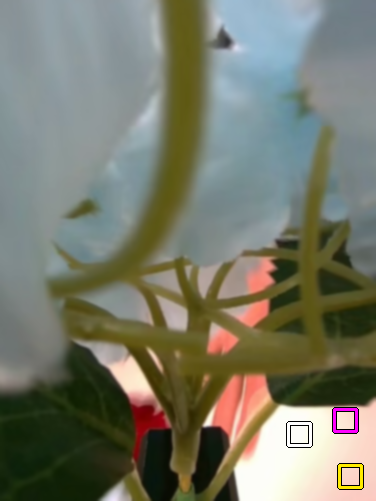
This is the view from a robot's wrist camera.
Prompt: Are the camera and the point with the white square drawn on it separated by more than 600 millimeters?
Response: No.

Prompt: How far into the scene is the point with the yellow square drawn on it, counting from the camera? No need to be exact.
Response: 359 millimeters.

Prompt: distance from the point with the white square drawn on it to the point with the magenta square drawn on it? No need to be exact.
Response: 48 millimeters.

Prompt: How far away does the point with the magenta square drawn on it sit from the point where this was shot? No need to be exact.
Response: 390 millimeters.

